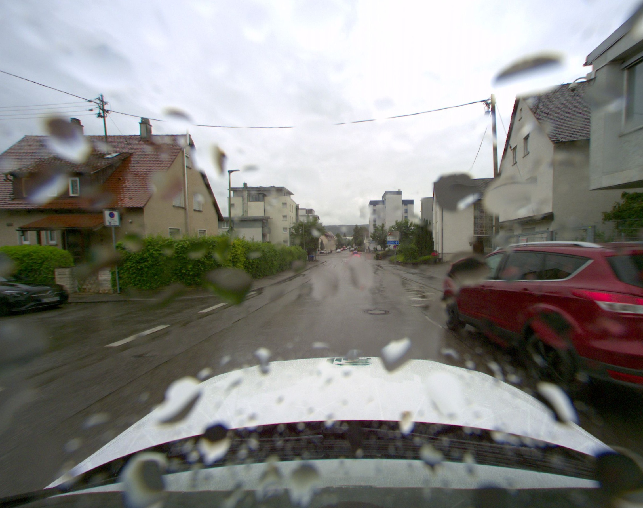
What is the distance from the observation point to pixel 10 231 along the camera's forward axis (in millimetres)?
15609

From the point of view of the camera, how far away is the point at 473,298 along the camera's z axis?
453cm

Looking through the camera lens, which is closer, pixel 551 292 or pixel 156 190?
pixel 551 292

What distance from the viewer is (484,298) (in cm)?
413

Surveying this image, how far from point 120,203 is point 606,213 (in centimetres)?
2264

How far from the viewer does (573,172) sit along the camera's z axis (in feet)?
41.0

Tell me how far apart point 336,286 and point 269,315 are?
6818 millimetres

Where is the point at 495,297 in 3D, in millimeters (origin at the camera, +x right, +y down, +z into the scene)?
(2561, 637, 3843)

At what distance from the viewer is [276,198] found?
60.9 meters

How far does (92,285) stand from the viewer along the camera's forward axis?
47.7ft

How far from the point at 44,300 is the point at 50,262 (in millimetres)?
4004

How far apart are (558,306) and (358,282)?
40.3 ft

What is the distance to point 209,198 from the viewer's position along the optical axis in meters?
22.2

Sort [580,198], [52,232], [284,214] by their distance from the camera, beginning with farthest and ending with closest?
1. [284,214]
2. [52,232]
3. [580,198]

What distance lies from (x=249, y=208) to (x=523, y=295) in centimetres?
5972

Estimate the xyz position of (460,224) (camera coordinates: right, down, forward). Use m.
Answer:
(15.49, -3.26, 29.42)

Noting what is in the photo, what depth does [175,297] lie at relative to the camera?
11464mm

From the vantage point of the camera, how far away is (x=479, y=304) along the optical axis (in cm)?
432

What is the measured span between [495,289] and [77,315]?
10.9m

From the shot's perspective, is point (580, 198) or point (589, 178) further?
point (580, 198)

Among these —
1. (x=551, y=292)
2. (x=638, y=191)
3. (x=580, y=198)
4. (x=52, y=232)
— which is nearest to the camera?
(x=551, y=292)

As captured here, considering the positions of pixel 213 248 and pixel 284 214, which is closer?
pixel 213 248

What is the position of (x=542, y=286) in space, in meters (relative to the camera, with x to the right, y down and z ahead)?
(2.49, 0.36, 2.90)
